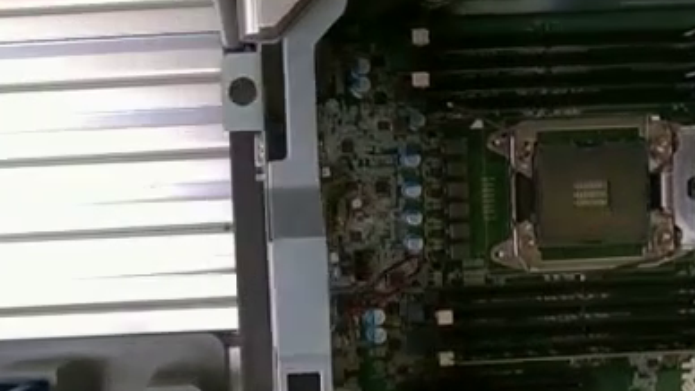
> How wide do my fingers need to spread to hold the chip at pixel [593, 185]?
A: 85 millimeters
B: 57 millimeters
B
